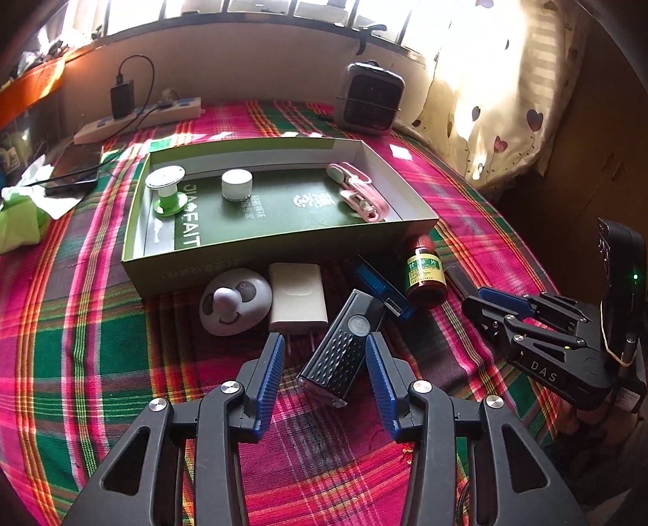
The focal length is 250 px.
What depth would a depth sensor at the camera report for the surface at 399,247 in cm? Roughly is fine.
Roughly 21 cm.
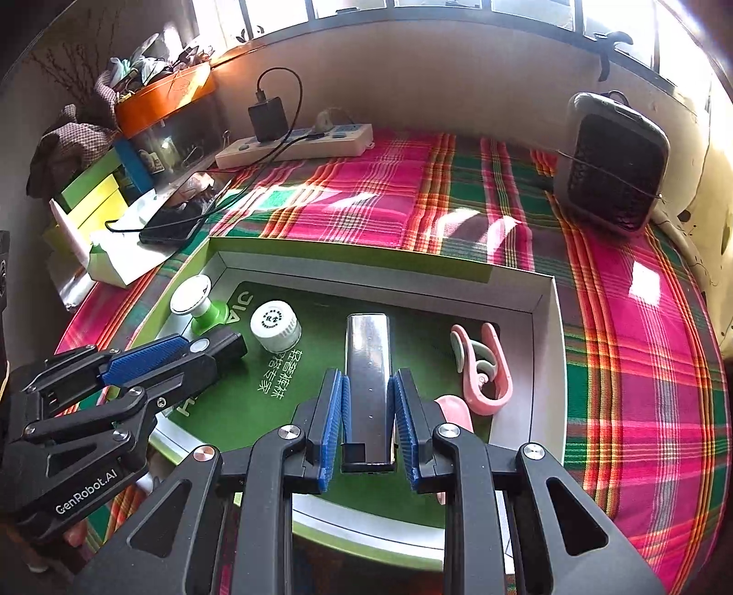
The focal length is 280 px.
What depth would a depth sensor at the camera report for the surface at 423,176 in cm? Roughly is fine.
Roughly 28 cm.
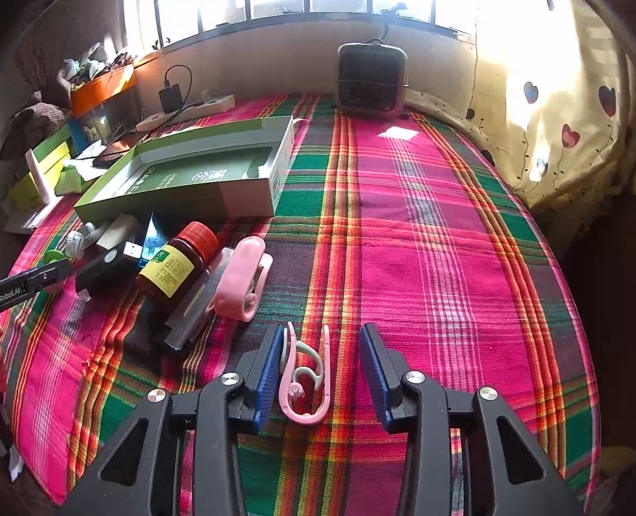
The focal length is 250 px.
What depth would a depth sensor at the camera report for the surface at 370,479 in cm? Roughly is fine.
Roughly 8 cm.
